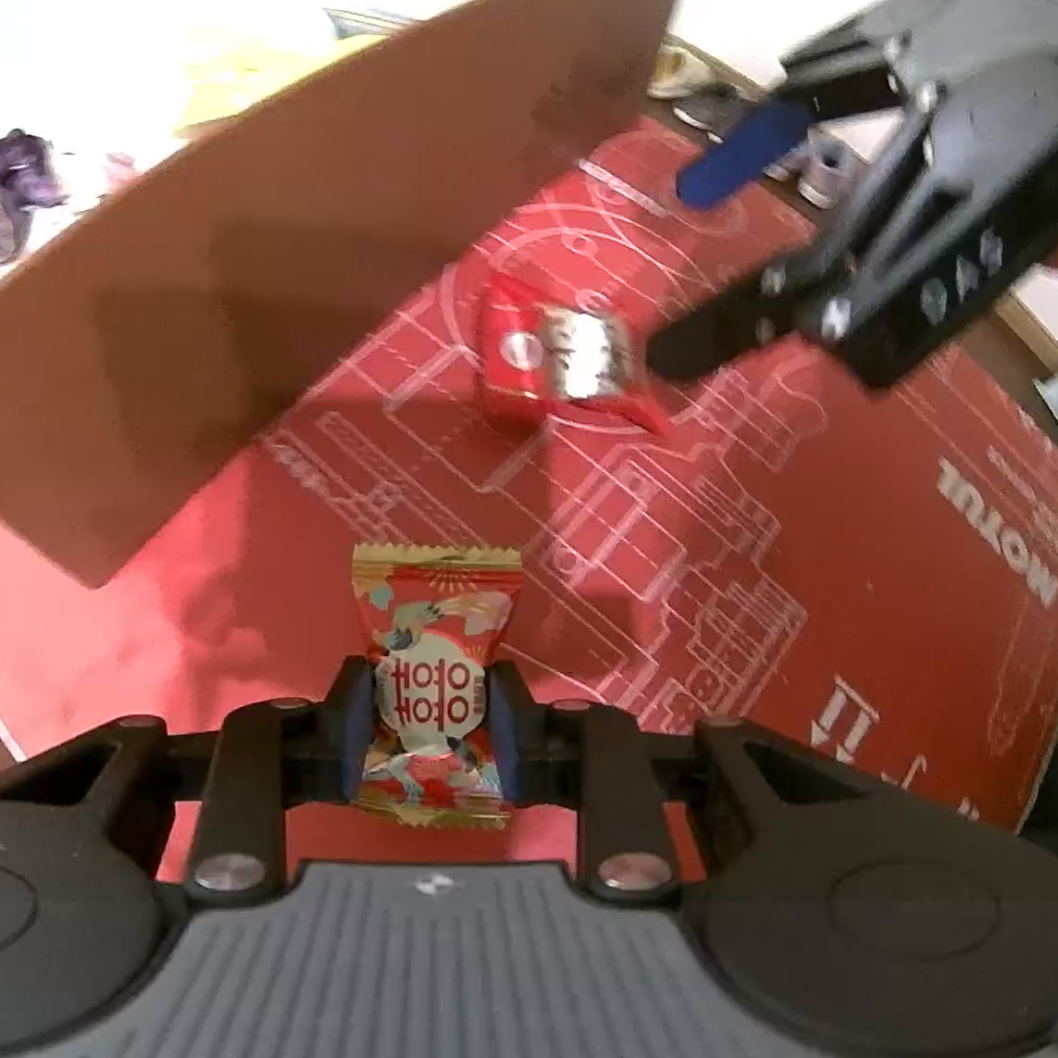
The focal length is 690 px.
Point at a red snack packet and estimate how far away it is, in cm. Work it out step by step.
Pixel: (433, 608)
Edges: (434, 824), (437, 547)
Span in pixels = sqrt((437 - 434)^2 + (824 - 547)^2) = 277 px
Real span ≈ 6.2 cm
Distance from the camera = focal length * real span / span in pixels = 690 * 6.2 / 277 = 15.4 cm
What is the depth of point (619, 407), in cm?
22.2
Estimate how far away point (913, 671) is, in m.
0.200
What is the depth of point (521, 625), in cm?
20.5
